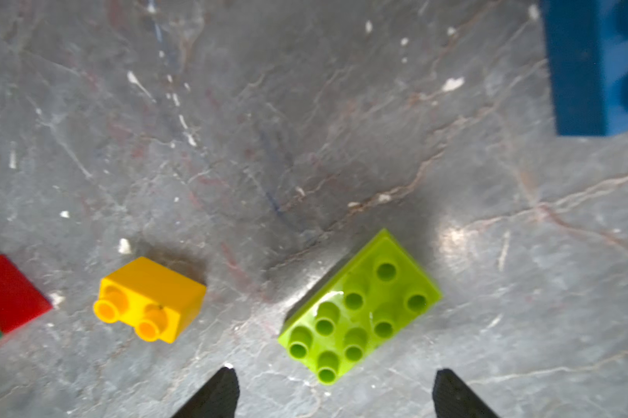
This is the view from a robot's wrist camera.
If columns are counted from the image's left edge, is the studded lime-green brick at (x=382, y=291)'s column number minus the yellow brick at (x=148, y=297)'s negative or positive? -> positive
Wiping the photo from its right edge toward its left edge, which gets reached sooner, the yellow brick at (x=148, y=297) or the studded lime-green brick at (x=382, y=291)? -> the studded lime-green brick
